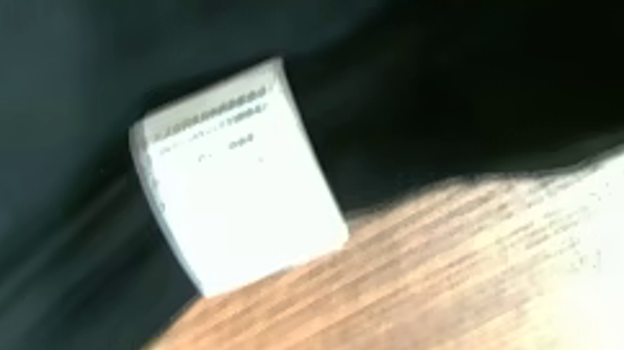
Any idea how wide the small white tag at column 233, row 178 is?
Close to 4.1 cm.
